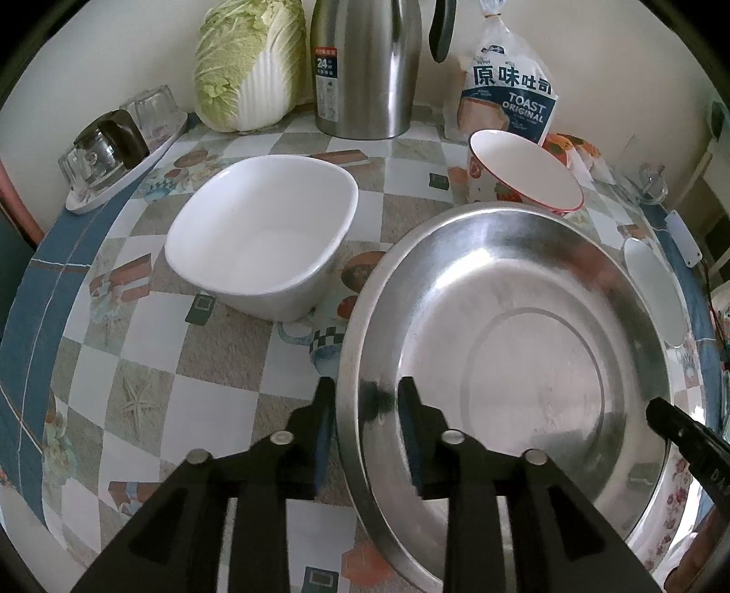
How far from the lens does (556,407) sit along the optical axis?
0.430 ft

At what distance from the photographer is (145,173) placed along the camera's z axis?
263 millimetres

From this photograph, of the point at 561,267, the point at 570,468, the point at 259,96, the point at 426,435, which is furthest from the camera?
the point at 259,96

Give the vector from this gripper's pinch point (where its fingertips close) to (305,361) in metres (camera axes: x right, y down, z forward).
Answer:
(-0.036, -0.005, 0.039)

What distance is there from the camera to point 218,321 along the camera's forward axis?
0.586 feet

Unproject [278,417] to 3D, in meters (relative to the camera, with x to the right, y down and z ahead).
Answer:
(-0.051, 0.062, 0.153)

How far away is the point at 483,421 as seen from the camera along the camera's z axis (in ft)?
0.424

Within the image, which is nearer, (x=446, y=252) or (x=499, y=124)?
(x=446, y=252)

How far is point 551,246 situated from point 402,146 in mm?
211

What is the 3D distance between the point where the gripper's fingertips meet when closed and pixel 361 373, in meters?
0.024

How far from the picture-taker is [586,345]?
0.483ft

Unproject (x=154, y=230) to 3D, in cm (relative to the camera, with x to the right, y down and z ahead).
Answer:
(-21.2, -8.4, 21.6)

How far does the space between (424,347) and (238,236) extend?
16.1 centimetres

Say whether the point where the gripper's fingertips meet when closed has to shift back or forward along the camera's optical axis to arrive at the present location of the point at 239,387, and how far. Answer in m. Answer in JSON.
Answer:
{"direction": "forward", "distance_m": 0.029}

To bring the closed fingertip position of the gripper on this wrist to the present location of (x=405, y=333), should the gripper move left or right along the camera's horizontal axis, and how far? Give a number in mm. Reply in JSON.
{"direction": "right", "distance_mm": 22}

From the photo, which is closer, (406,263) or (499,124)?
(406,263)

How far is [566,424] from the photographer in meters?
0.126

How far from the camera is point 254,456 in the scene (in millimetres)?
68

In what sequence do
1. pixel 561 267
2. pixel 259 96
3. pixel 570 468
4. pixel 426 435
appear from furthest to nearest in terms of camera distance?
1. pixel 259 96
2. pixel 561 267
3. pixel 570 468
4. pixel 426 435

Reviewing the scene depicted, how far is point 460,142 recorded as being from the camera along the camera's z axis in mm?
294

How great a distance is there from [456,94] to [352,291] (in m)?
0.270

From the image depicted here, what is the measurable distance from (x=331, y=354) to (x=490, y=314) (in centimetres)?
10.0

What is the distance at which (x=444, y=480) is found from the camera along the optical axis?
0.063 m

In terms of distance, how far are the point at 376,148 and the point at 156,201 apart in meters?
0.260

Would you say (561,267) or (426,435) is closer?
(426,435)

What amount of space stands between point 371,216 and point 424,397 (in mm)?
155

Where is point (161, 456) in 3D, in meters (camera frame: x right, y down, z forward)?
(-0.135, 0.096, 0.132)
